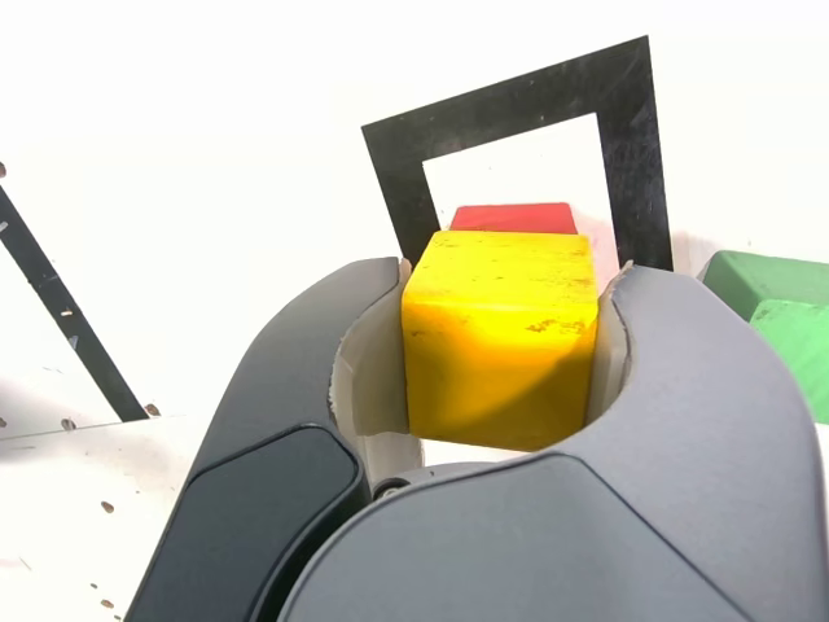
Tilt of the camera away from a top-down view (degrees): 29
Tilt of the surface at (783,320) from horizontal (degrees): 4
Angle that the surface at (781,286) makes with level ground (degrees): 89
